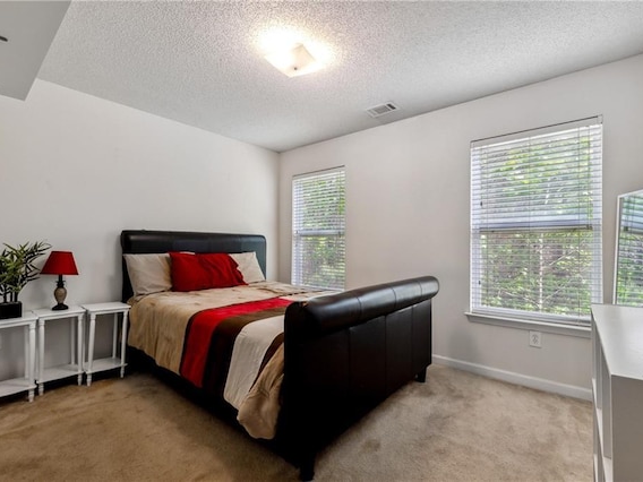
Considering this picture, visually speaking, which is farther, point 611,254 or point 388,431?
point 611,254

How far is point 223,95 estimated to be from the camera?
2850 mm

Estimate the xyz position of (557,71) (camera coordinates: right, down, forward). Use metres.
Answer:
(1.78, -1.27, 2.40)

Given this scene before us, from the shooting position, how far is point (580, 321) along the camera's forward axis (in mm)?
2368

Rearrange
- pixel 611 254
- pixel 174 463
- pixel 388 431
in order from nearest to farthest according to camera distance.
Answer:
pixel 174 463 < pixel 388 431 < pixel 611 254

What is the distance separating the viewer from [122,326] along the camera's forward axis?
2766 millimetres

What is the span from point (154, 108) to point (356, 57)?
205 centimetres

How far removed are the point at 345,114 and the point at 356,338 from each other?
7.68ft

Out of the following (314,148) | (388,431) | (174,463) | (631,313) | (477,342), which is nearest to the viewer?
(631,313)

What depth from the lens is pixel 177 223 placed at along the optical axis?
344 centimetres

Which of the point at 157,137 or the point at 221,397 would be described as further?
the point at 157,137

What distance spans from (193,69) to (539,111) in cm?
273

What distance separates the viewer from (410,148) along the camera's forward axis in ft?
10.7

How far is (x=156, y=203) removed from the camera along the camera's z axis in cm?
328

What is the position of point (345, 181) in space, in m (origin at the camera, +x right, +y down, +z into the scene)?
(0.29, -0.70, 3.79)

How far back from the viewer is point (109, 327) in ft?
9.60

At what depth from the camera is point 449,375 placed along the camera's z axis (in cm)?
276

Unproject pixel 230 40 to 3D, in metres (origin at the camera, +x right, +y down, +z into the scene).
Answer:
(-0.59, -1.29, 2.06)

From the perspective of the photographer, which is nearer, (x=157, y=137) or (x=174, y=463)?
(x=174, y=463)

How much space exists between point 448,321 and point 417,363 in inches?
29.1

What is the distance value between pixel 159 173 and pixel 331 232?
2005 millimetres

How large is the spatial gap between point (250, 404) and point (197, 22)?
2153 millimetres

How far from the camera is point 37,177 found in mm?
2583
